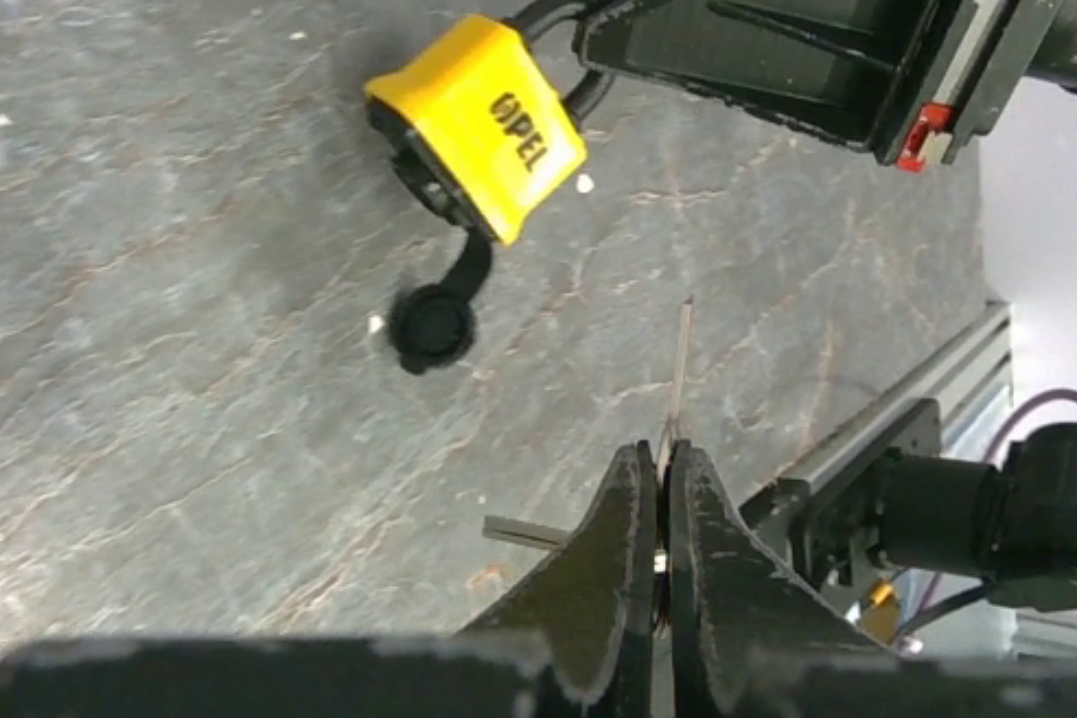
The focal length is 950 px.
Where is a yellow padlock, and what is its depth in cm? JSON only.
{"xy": [473, 114], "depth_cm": 22.2}
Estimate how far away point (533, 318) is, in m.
0.302
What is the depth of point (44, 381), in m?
0.184
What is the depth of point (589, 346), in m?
0.326
